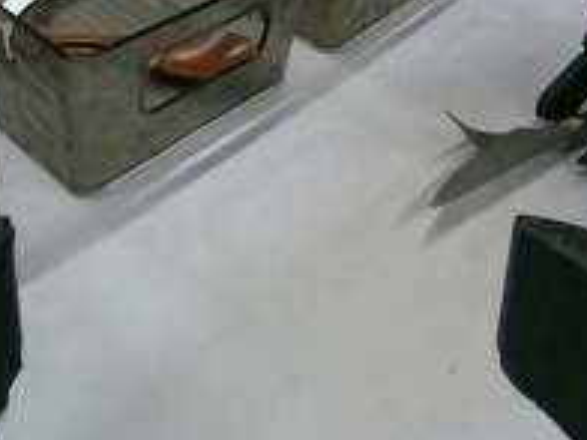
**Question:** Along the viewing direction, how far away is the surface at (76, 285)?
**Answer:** About 25.6 centimeters.

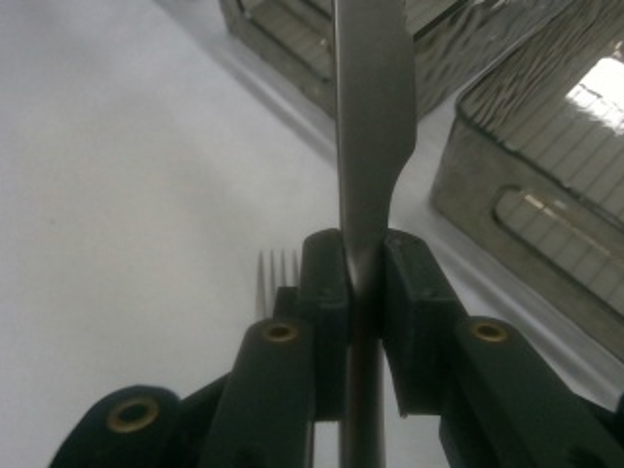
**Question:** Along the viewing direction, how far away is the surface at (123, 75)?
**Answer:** About 28.8 centimeters.

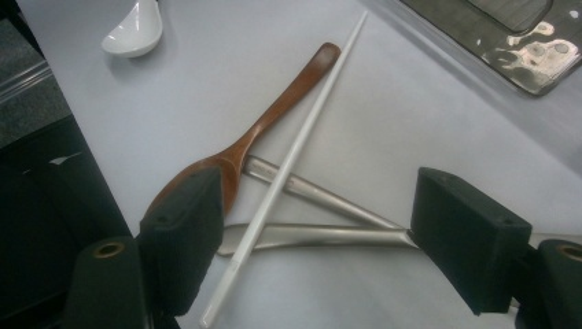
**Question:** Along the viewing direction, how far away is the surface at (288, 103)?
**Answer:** About 20.6 centimeters.

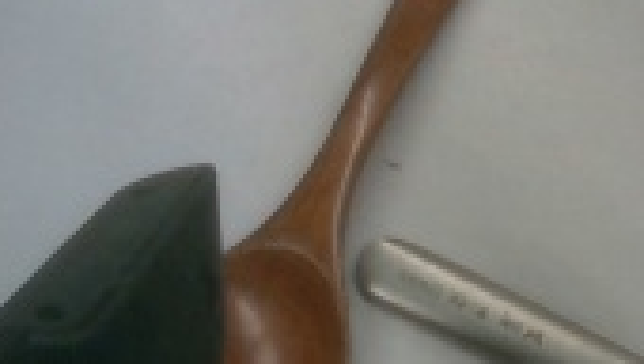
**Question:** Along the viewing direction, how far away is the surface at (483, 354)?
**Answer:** About 15.3 centimeters.

